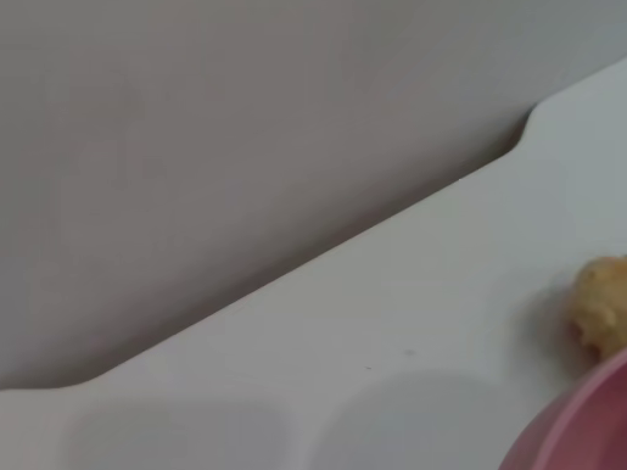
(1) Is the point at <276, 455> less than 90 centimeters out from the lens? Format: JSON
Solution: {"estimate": true}
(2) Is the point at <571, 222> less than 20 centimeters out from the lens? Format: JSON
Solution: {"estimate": false}
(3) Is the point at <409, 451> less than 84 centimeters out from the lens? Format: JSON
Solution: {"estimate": true}
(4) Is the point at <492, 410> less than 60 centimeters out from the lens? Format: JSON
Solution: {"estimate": true}
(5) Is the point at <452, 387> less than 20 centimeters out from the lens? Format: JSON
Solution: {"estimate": false}
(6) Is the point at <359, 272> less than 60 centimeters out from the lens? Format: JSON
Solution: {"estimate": true}
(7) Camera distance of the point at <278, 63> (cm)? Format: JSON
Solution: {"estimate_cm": 34.0}
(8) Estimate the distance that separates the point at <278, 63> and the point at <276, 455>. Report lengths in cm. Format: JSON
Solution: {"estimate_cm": 18.9}
